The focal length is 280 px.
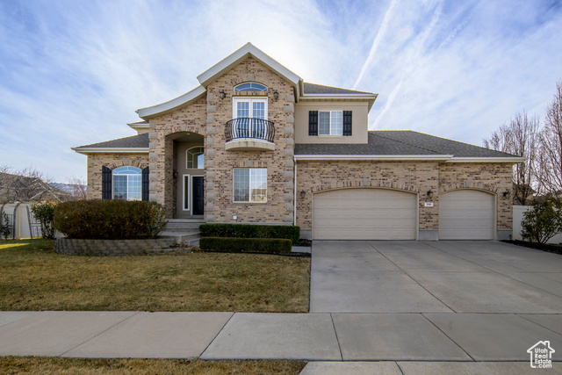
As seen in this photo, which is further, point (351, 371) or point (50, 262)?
point (50, 262)

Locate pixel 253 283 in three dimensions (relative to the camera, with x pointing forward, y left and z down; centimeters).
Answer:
(635, 62, 214)

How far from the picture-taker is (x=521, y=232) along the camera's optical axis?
43.1 feet

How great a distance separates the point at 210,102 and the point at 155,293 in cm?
955

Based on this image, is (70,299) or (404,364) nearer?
(404,364)

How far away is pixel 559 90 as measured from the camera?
17.1m

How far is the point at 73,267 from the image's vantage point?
24.9 ft

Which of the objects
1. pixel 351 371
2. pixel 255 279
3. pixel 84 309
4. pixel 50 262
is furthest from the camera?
pixel 50 262

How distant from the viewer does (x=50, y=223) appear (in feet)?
42.5

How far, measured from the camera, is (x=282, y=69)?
12594 mm

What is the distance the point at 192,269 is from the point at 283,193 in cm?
615

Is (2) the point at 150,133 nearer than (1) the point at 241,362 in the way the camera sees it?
No

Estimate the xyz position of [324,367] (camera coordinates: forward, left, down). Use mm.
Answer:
(3166, -485, 2009)

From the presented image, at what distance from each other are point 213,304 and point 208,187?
8335 millimetres

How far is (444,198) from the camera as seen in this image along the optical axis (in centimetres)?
1352

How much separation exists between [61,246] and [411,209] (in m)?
13.9

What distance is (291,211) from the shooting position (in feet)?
41.7

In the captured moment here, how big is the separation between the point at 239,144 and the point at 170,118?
154 inches

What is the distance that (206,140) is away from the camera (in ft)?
43.1

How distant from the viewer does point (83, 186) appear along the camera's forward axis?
1612 inches

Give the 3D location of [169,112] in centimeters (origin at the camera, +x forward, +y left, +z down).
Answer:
(1354, 534, -356)

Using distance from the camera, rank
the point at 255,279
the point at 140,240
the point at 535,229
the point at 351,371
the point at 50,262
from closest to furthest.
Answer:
the point at 351,371
the point at 255,279
the point at 50,262
the point at 140,240
the point at 535,229

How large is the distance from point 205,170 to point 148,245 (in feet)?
14.8
